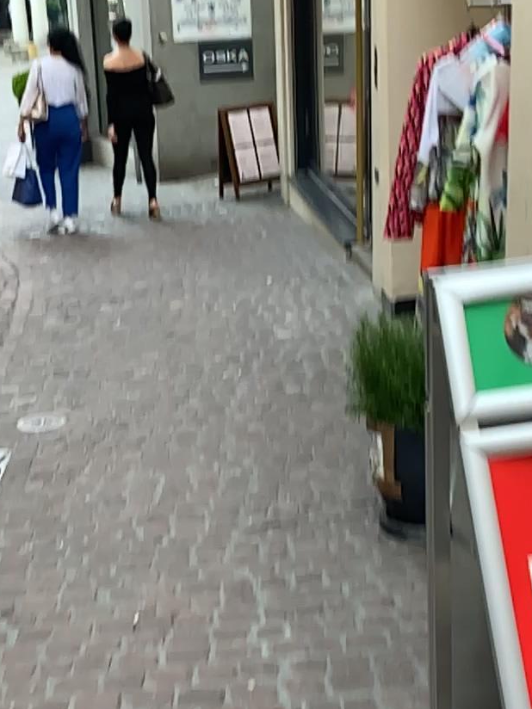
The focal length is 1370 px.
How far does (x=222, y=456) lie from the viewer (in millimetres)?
4883

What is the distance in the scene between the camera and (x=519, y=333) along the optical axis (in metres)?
1.75

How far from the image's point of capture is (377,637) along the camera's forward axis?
339 cm

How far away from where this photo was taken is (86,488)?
15.1ft

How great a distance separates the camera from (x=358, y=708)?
9.93 feet

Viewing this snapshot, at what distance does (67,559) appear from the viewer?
3.98 meters
